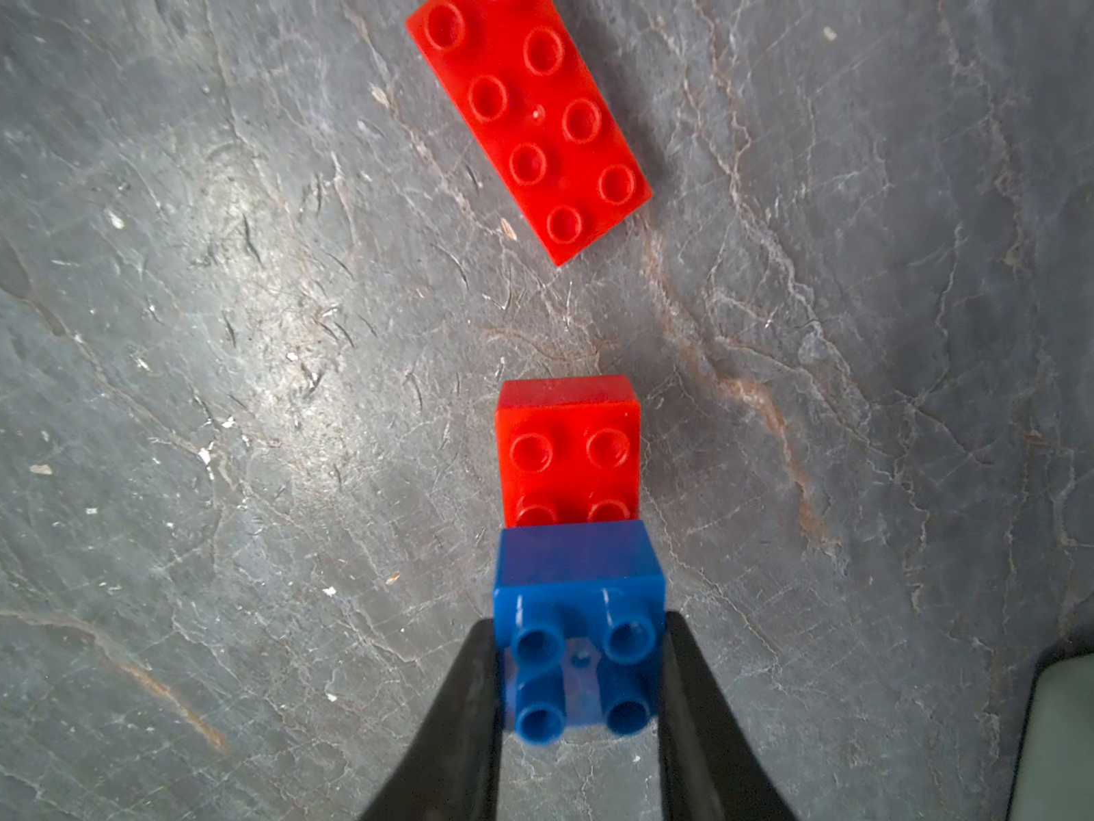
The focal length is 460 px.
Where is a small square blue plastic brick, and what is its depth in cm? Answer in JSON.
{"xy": [579, 577], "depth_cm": 8.4}
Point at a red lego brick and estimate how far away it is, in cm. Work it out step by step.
Location: (501, 55)
Edge pixels: (480, 142), (589, 73)
Size in the image = sqrt((589 - 480)**2 + (142 - 73)**2) = 129 px
True size ~ 3.1 cm
Depth = focal length * true size / size in the image = 460 * 3.1 / 129 = 11.1 cm
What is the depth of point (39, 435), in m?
0.15
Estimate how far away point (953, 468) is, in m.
0.18
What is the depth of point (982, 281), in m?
0.15
